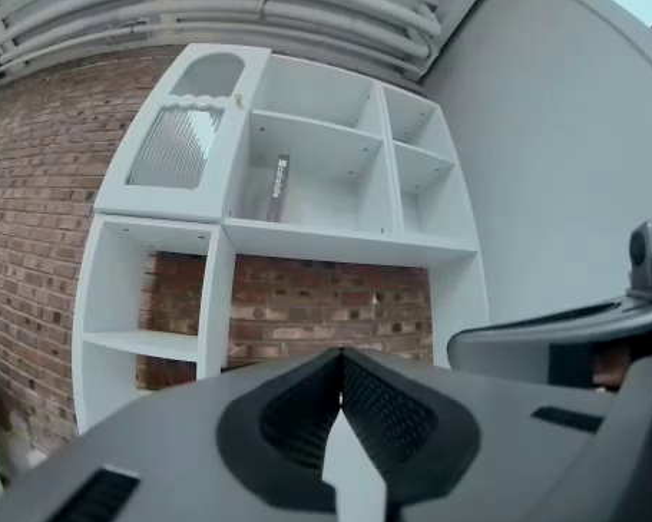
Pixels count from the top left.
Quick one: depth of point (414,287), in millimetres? 836 millimetres from the camera.
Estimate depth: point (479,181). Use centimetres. The depth is 86.6 centimetres.
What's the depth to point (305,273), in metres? I'd estimate 0.735 metres.
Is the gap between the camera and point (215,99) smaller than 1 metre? yes
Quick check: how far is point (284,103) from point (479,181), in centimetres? Best guess: 96.8 centimetres.
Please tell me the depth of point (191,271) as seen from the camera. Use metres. The camera is 0.648 metres from point (191,271).
